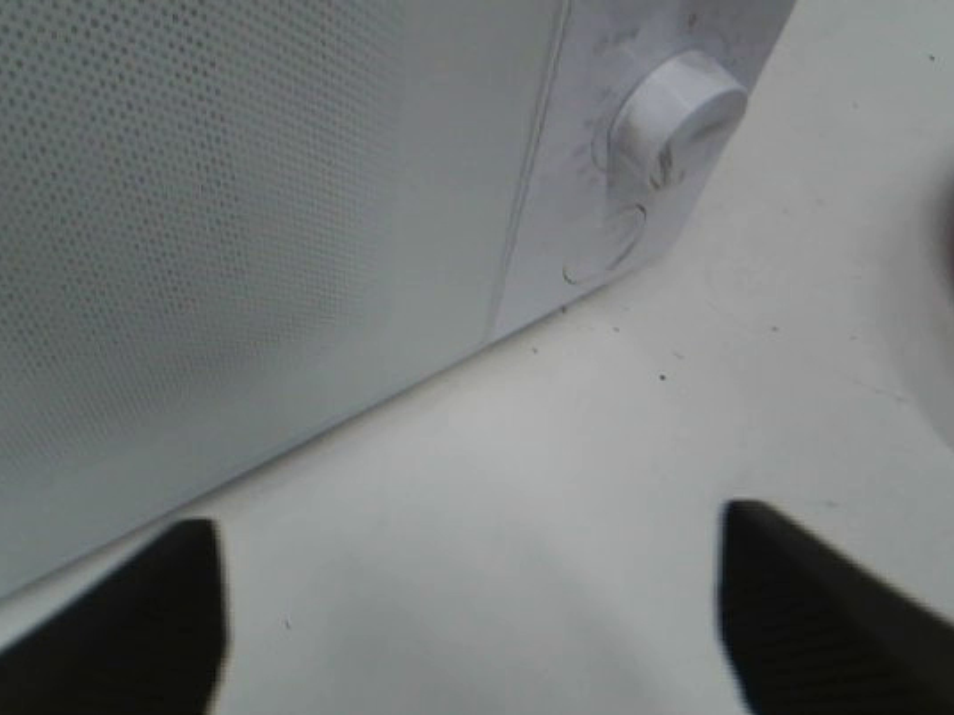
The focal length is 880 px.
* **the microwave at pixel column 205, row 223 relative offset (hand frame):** left 55 millimetres, up 39 millimetres, forward 86 millimetres
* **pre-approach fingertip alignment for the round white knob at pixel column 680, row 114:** right 57 millimetres, up 57 millimetres
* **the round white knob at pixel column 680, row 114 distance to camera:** 236 millimetres
